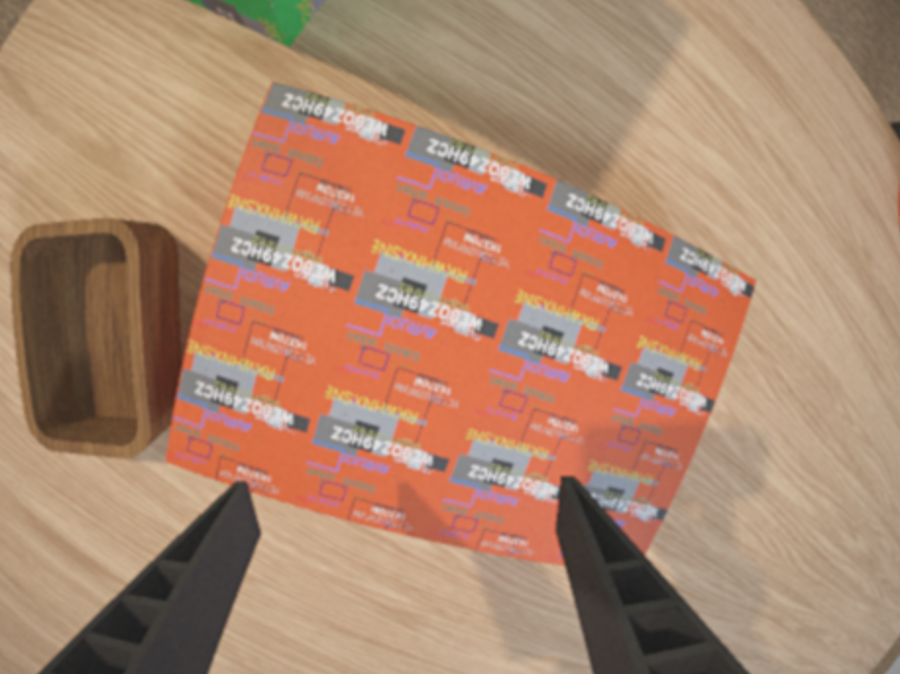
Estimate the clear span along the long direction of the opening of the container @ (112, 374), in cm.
~8 centimetres
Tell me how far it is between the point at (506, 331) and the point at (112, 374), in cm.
~17 centimetres
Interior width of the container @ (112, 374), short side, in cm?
~5 centimetres
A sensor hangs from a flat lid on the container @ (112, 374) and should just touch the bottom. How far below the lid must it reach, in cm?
~3 centimetres
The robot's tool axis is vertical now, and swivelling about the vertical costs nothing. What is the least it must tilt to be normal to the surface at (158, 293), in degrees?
~90 deg
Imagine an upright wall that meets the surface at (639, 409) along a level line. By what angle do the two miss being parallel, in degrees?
~90 deg
